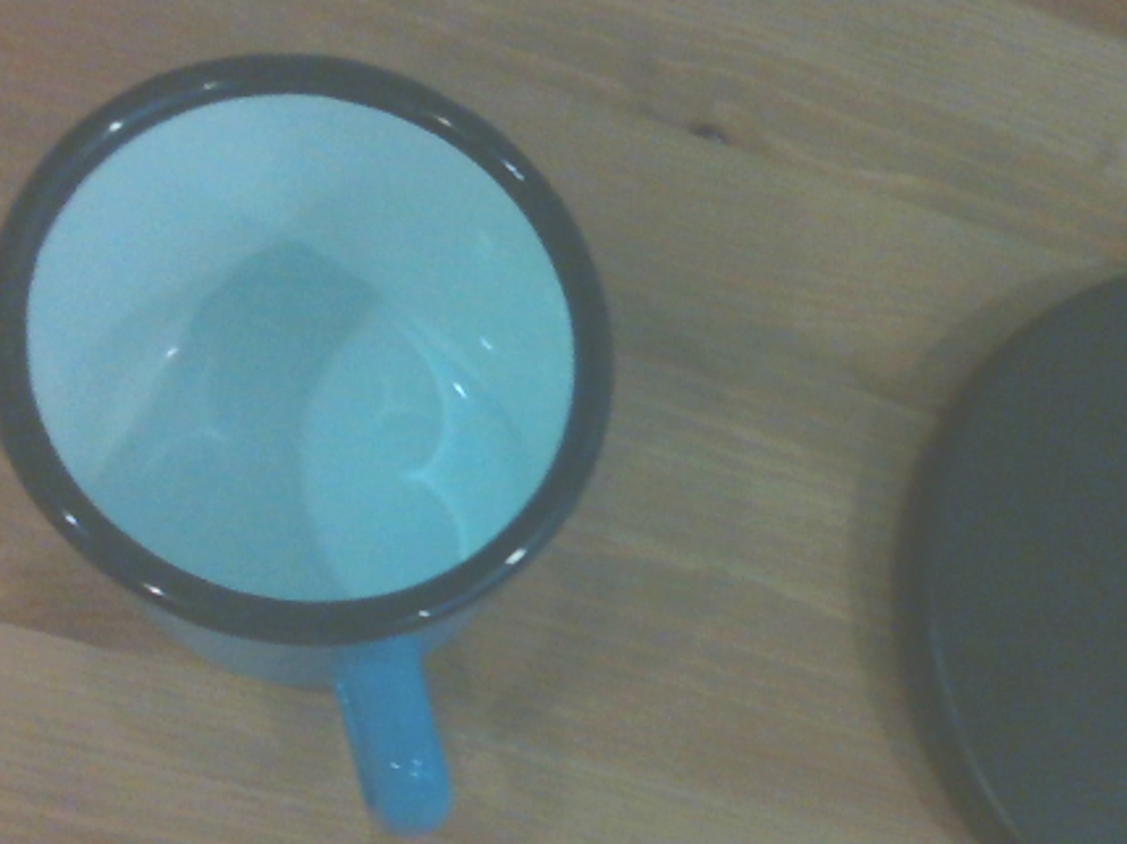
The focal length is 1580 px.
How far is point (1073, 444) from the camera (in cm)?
32.5
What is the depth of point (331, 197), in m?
0.273
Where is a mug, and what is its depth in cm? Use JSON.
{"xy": [300, 328], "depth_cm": 30.1}
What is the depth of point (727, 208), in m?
0.343
